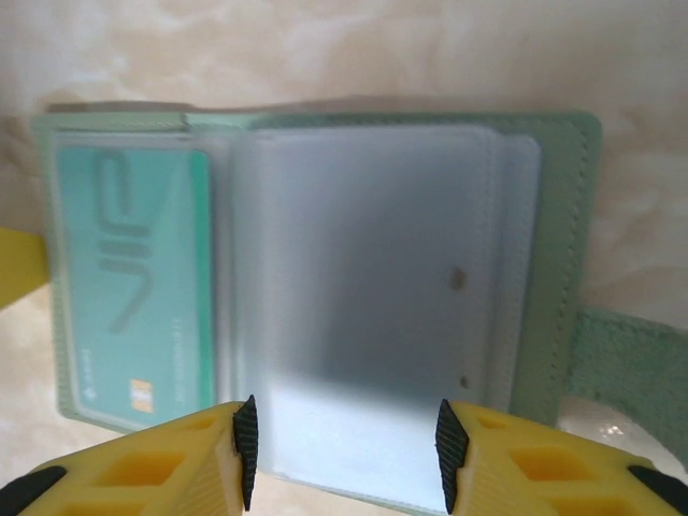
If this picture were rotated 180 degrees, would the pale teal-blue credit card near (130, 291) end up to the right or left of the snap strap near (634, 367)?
Right

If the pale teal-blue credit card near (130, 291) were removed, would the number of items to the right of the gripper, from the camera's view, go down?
No

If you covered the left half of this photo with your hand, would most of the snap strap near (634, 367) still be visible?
Yes

